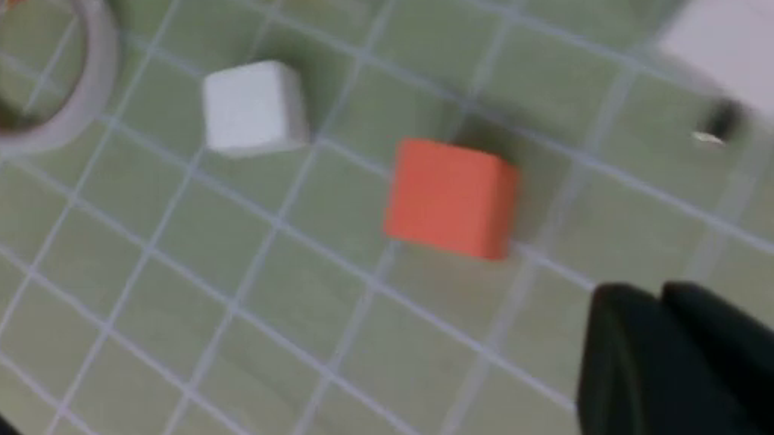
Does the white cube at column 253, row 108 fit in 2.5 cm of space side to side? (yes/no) no
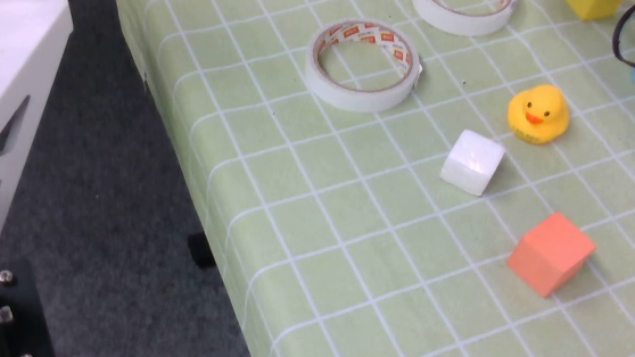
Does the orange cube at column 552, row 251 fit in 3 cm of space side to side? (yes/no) no
